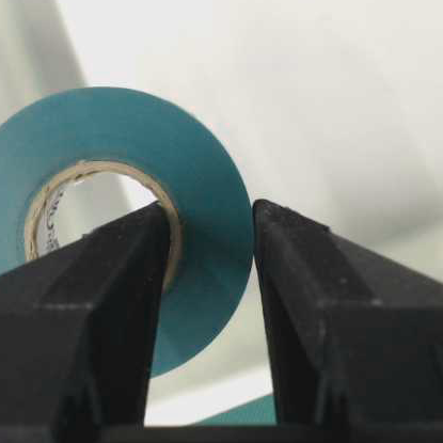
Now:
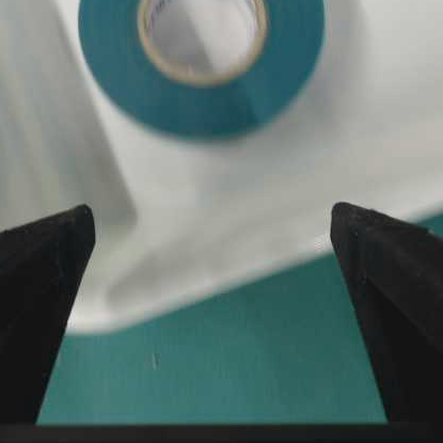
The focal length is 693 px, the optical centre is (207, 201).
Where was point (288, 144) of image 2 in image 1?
hidden
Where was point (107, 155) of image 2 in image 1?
hidden
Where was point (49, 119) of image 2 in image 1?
hidden
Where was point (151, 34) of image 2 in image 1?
hidden
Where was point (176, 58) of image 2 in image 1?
hidden
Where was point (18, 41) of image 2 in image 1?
hidden
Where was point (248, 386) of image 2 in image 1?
out of view
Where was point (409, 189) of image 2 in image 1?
hidden
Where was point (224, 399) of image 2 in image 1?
out of view
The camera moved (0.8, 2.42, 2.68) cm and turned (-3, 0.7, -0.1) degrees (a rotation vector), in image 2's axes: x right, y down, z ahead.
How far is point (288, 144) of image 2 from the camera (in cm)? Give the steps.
In image 1: hidden, so can't triangulate
Estimated depth ≈ 22.1 cm
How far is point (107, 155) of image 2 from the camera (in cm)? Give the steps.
In image 1: hidden, so can't triangulate
Estimated depth ≈ 21.8 cm
